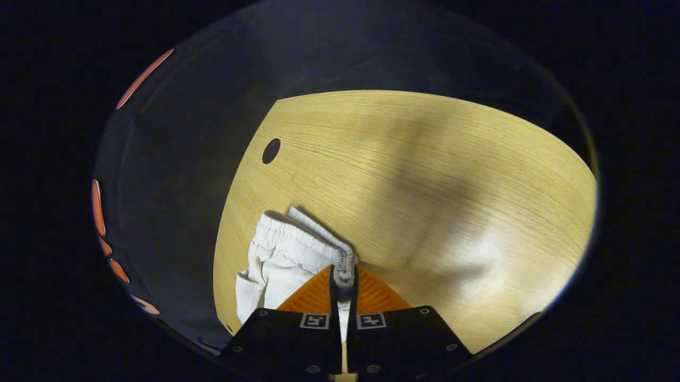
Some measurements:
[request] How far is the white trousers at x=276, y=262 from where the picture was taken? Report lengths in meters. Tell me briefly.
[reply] The white trousers at x=276, y=262 has a depth from the camera of 0.181 m.
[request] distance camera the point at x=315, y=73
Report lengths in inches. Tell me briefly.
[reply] The distance between the lens and the point at x=315, y=73 is 14.4 in.
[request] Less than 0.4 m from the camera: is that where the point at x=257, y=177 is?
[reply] Yes
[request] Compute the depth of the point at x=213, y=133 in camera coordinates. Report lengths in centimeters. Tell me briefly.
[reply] From where the picture was taken, the point at x=213, y=133 is about 30.2 cm away.
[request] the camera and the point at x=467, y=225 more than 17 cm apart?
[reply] No
